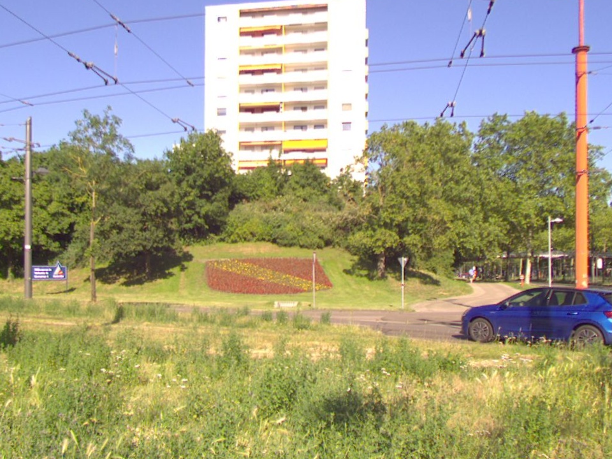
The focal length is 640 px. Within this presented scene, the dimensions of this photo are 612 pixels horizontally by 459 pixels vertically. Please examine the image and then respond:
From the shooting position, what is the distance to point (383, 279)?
48647 mm

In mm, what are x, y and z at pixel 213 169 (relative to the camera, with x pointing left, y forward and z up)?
(7528, 51457, 4761)

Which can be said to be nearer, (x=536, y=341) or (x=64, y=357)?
(x=64, y=357)

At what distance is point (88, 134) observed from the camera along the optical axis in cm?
2589

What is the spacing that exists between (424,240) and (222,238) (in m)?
17.0

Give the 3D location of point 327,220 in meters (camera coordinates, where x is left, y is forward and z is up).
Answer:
(-1.81, 55.19, 0.76)

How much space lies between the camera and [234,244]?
178 feet

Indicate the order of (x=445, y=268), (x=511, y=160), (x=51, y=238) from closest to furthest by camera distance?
(x=51, y=238), (x=445, y=268), (x=511, y=160)

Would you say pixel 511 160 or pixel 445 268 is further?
pixel 511 160

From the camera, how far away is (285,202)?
57.6 metres

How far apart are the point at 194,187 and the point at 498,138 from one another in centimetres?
4162

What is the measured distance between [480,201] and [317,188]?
19.6m

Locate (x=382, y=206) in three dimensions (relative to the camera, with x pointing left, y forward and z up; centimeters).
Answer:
(-515, 4484, 153)

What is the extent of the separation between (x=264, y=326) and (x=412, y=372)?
960cm

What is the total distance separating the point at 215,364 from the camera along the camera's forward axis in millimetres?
8469

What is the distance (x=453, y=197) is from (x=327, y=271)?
98.5ft

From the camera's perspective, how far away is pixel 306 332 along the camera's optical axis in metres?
17.4

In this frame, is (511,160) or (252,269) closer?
(252,269)

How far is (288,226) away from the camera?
54.1 m

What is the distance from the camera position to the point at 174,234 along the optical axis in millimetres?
46746

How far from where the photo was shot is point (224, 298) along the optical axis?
41.0 m

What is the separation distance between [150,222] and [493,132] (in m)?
47.5

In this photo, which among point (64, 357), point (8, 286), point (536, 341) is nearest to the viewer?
point (64, 357)
